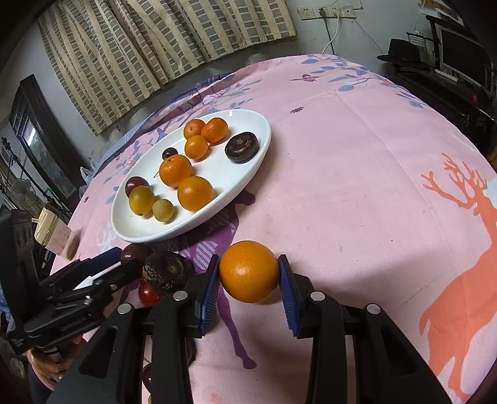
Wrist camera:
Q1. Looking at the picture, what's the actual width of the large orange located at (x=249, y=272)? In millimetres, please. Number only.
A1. 36

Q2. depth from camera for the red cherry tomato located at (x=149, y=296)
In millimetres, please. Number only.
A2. 140

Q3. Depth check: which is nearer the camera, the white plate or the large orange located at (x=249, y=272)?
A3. large orange

